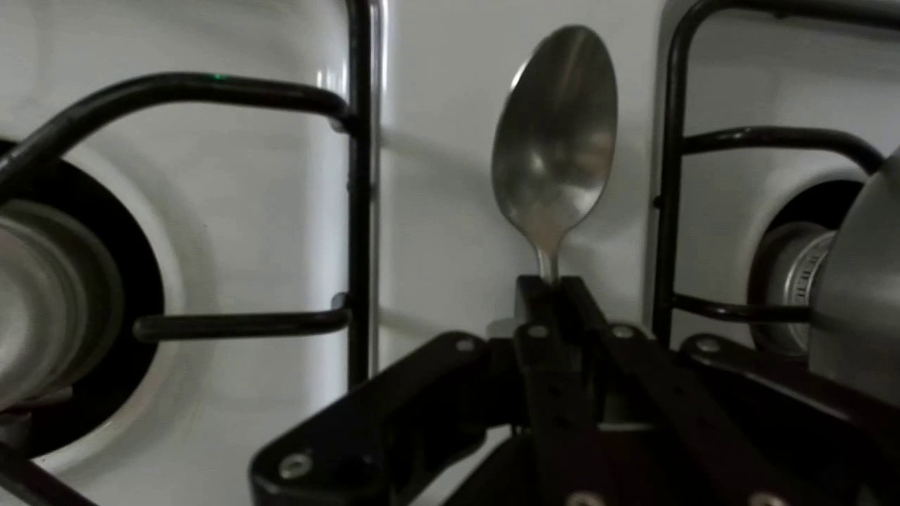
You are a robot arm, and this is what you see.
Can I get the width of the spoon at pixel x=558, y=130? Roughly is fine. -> approximately 0.04 metres
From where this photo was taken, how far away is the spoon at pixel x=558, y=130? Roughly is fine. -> approximately 0.16 metres
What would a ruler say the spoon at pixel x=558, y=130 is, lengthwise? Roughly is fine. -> approximately 0.06 metres
